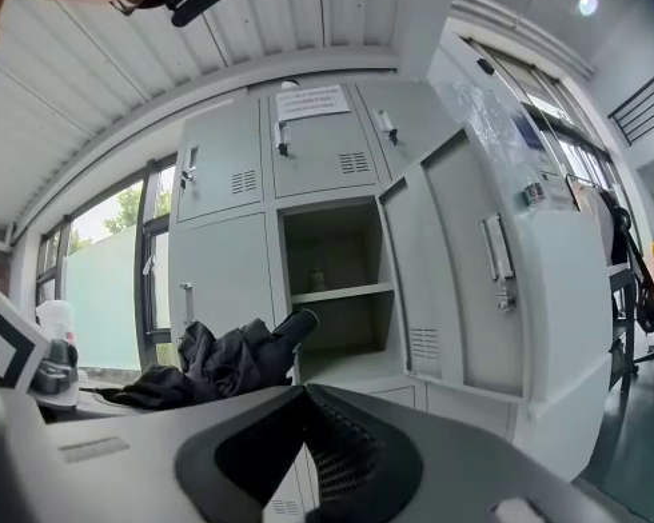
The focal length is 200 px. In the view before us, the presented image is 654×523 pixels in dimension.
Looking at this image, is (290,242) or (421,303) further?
(290,242)

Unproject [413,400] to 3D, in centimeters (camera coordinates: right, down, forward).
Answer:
(19.8, 30.0, 36.8)

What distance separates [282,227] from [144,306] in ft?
4.590

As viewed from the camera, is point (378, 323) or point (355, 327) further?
point (355, 327)

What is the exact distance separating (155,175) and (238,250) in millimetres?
1778

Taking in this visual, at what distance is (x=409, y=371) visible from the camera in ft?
1.229

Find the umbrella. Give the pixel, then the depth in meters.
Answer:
(224, 356), 0.146 meters

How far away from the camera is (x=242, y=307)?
415 millimetres

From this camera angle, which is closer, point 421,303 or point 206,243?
point 421,303

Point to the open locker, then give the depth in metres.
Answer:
[335, 282], 0.818 metres

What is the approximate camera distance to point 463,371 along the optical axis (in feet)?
0.871

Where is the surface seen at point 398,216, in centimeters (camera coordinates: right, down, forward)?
(15.3, -9.7, 42.7)

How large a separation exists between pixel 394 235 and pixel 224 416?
0.444 metres

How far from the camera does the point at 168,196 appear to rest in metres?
1.363

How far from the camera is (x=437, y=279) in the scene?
33.1 cm

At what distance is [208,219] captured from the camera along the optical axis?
18.31 inches

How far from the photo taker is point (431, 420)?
0.195 feet

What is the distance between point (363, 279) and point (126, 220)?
2.039m

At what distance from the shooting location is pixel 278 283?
0.427m
